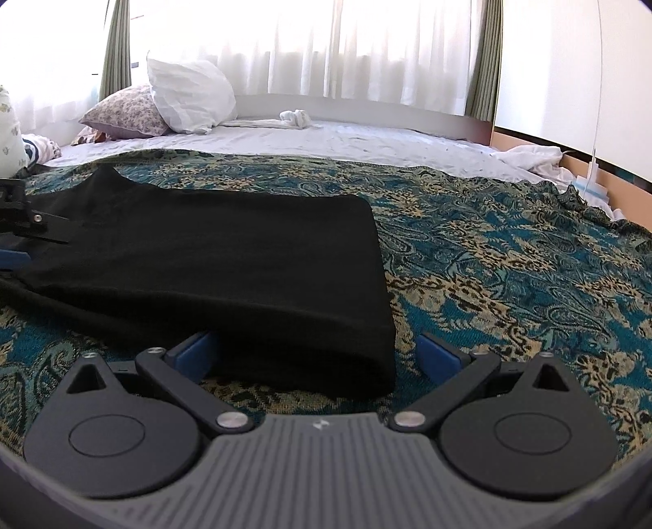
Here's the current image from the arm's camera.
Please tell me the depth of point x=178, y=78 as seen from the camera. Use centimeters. 89.5 cm
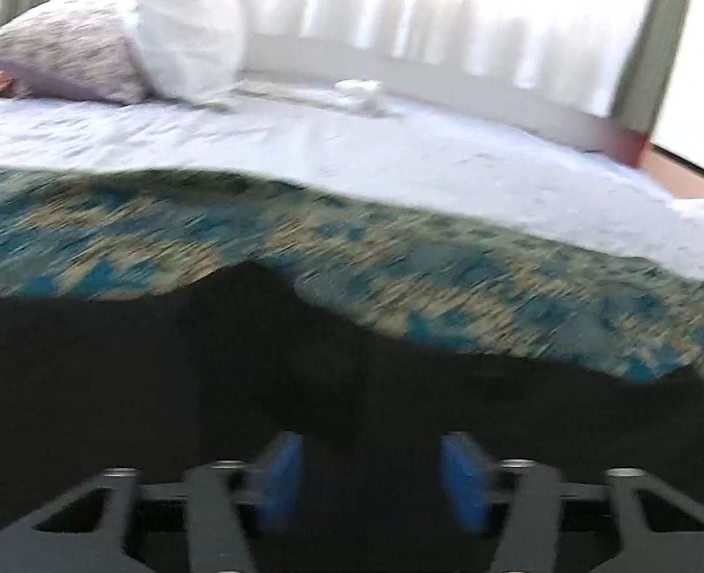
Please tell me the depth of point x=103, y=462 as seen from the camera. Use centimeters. 17.8 cm
